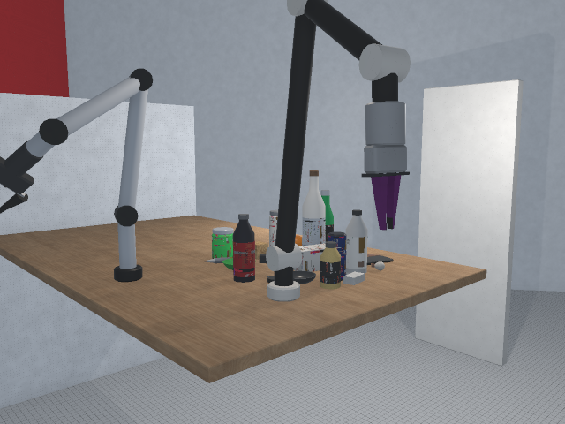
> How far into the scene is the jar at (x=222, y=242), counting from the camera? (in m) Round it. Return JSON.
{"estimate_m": 1.6}
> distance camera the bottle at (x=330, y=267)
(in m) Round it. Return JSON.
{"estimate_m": 1.3}
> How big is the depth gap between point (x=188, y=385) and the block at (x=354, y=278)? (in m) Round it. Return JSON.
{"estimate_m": 1.1}
